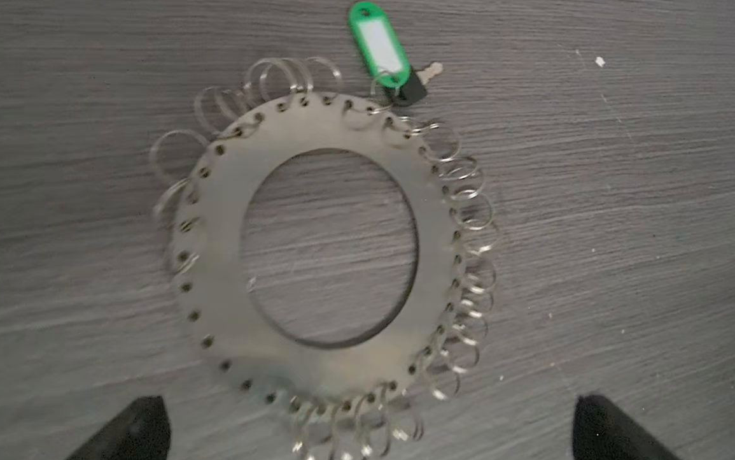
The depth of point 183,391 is 17.7 centimeters.
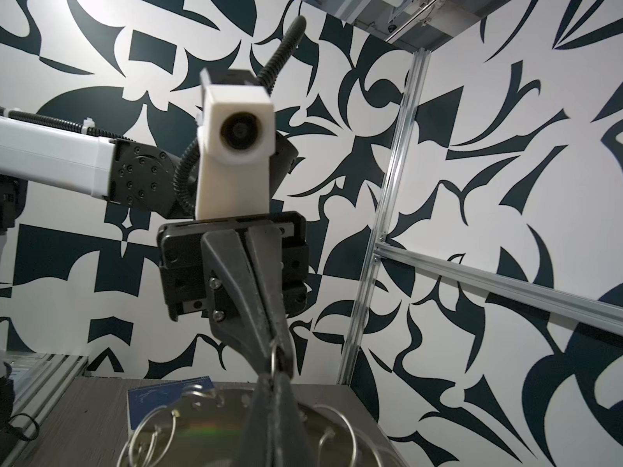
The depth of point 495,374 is 51.5 centimeters.
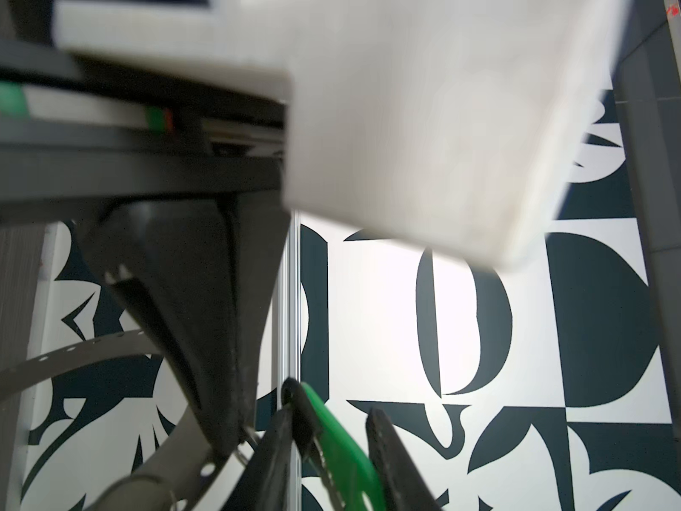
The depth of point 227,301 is 8.1 centimeters.
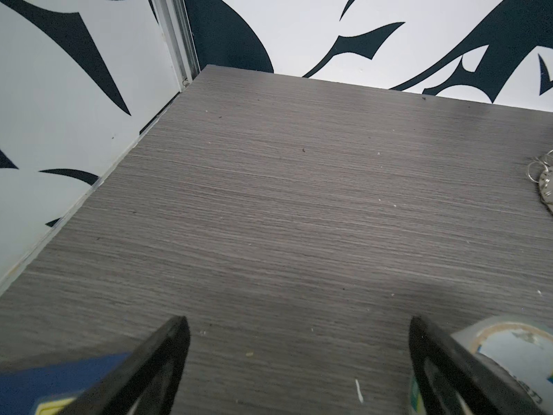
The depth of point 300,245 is 19.4 centimeters.
